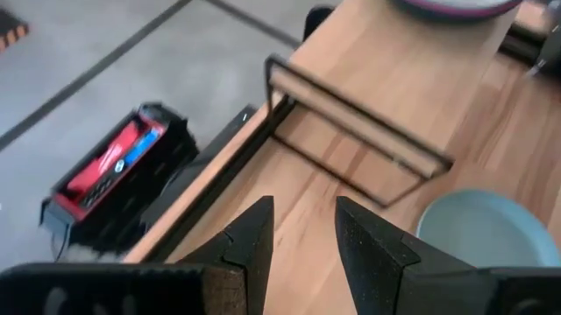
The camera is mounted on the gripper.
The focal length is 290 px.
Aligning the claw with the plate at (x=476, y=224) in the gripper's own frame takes 26.4 centimetres right and 16.7 centimetres down.
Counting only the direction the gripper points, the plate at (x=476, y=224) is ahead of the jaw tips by 24.8 centimetres.
